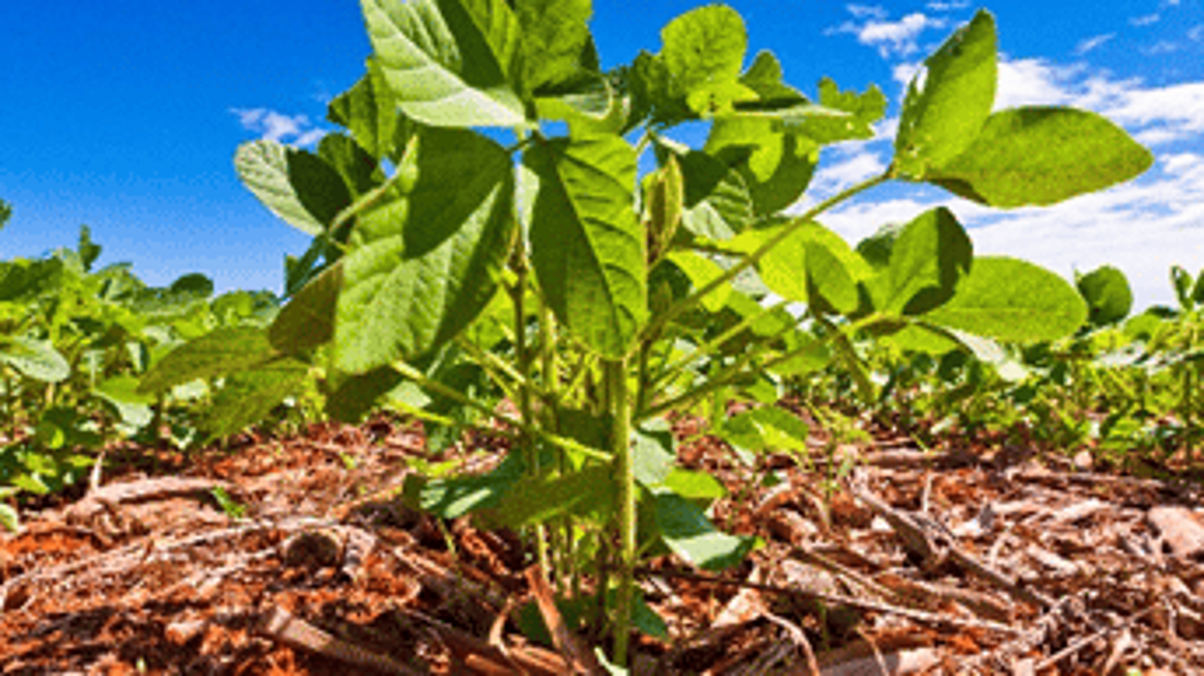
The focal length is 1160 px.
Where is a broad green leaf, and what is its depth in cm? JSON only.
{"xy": [425, 250], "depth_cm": 33.9}
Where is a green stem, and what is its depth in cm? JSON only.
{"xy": [621, 506], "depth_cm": 44.5}
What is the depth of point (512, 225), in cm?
35.8
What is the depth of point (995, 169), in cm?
39.0
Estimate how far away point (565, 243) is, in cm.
34.7
